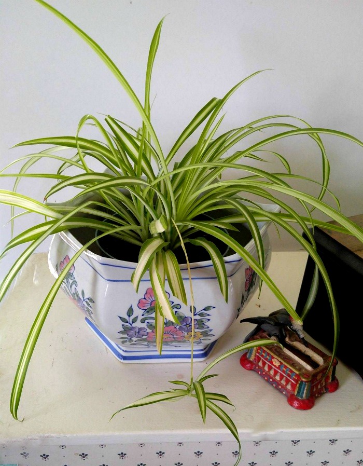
How far is the surface at (x=9, y=99) away from the spider plant leaf located at (x=39, y=326) in cm?
57.7 cm

which one closer to camera, the spider plant leaf located at (x=39, y=326) or the surface at (x=9, y=99)?
The spider plant leaf located at (x=39, y=326)

Which of the two, the surface at (x=353, y=1) or the white ceramic pot, is further from the camera?
The surface at (x=353, y=1)

In three-dimensional space, how far apart are the surface at (x=353, y=1) and the white ceramic pot located at (x=137, y=309) in cm?
68.0 cm

what is distance between the surface at (x=318, y=384) and the surface at (x=79, y=292)
Measure in cm.
35.4 cm

Work out how far the surface at (x=79, y=292) is from the camera's viewpoint. Measure in cm.
93.1 cm

What's the z-distance of the surface at (x=318, y=384) from the camera in cm?
96.3 cm

